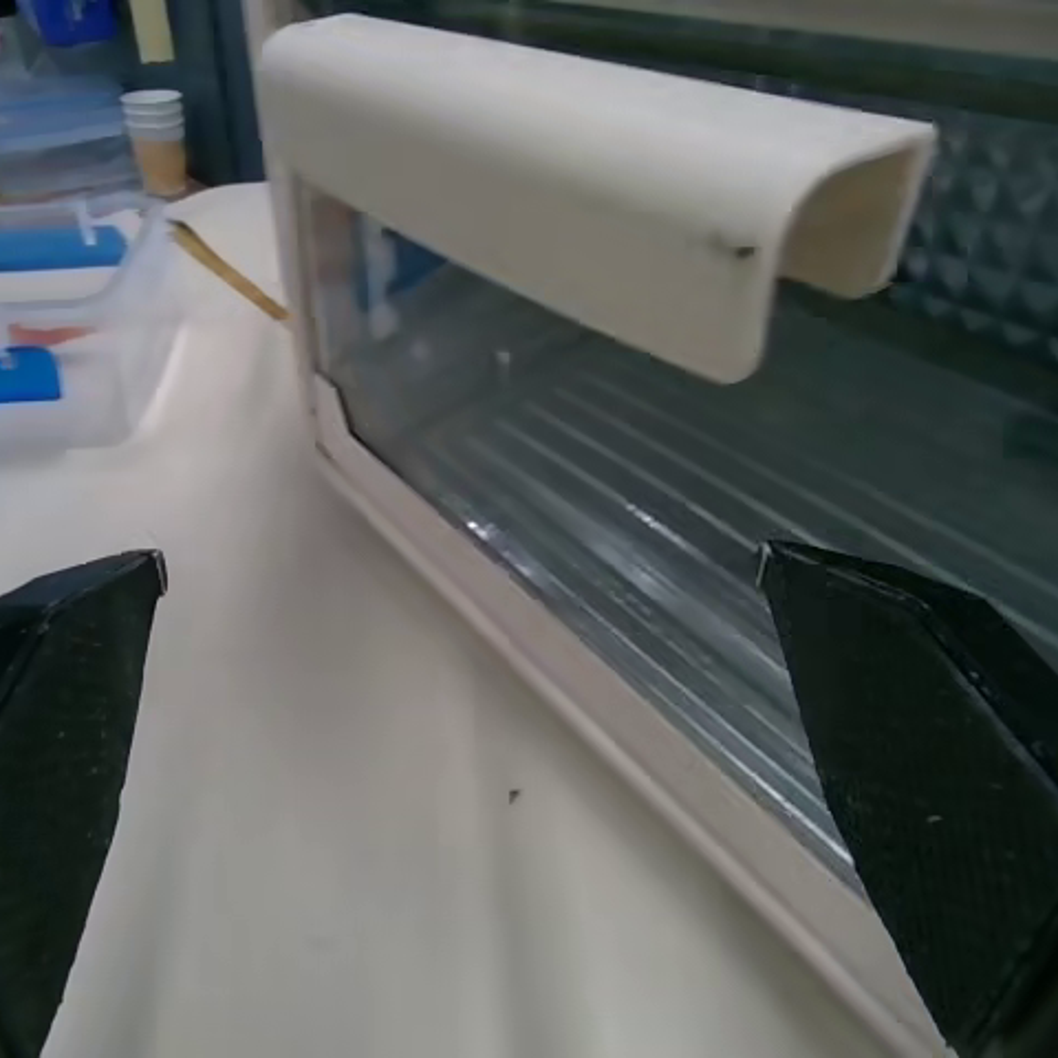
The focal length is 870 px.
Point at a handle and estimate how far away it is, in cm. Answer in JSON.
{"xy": [594, 175], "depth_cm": 11.8}
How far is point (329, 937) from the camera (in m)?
0.200
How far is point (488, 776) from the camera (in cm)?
23.2
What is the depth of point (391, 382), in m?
0.298
